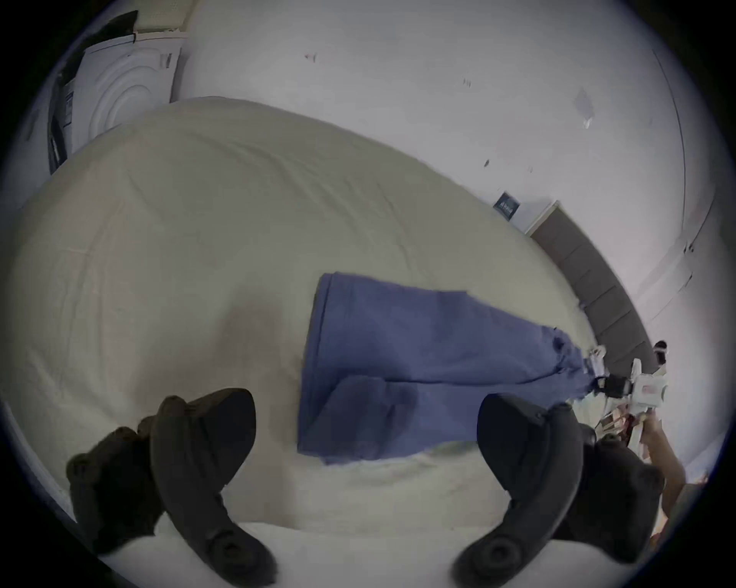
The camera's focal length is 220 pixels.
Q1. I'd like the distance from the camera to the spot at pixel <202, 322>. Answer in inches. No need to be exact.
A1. approximately 5 inches

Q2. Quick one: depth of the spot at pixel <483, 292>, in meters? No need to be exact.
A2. approximately 0.35 meters

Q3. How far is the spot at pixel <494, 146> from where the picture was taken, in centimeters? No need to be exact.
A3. approximately 82 centimeters

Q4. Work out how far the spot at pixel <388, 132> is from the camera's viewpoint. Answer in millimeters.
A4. approximately 797 millimeters

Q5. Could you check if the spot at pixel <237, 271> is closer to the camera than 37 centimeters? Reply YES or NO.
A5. YES

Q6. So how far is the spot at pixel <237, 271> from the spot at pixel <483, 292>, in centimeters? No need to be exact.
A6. approximately 37 centimeters

